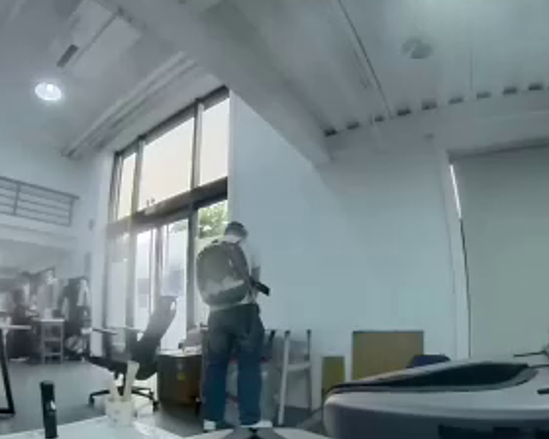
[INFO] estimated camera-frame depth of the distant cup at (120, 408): 0.74 meters
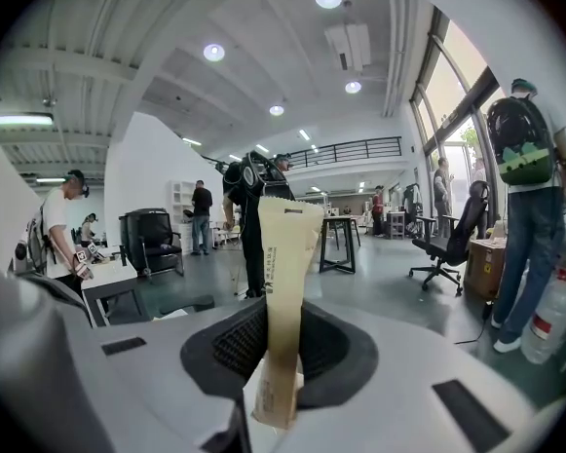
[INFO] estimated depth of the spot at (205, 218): 3.29 meters
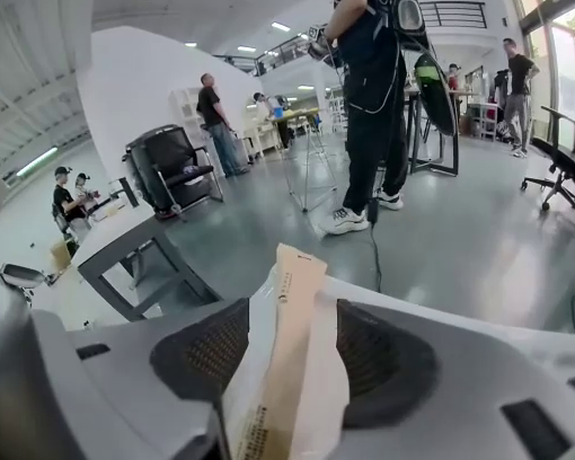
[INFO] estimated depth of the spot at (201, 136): 2.84 meters
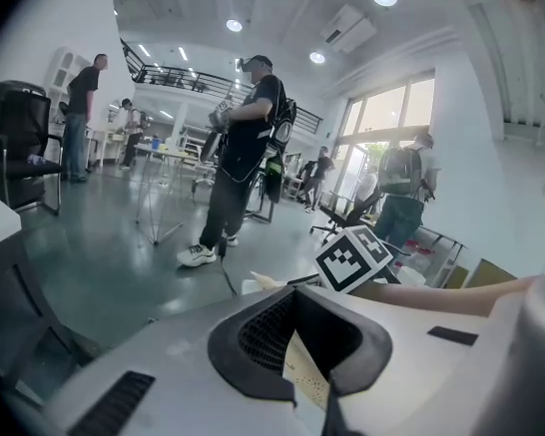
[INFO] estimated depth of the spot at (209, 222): 1.00 meters
